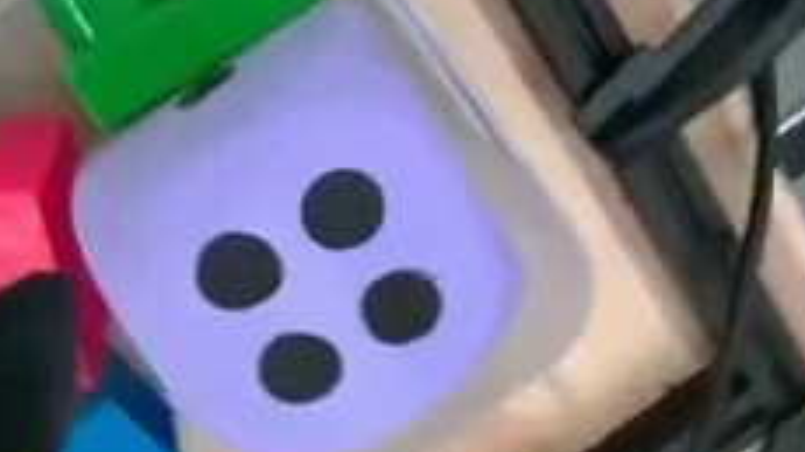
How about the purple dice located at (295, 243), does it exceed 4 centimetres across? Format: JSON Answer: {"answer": true}
